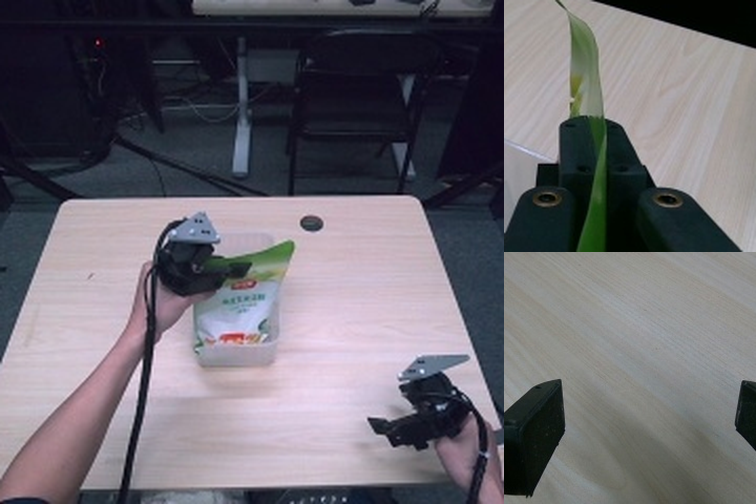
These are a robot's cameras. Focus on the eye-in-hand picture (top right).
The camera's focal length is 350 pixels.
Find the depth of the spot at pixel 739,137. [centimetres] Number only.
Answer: 38.3
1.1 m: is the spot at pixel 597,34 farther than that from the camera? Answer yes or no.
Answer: no
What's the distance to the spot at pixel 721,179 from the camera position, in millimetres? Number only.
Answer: 343
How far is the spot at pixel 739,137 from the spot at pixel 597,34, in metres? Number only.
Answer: 0.221
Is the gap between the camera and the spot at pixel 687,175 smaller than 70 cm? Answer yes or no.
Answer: yes
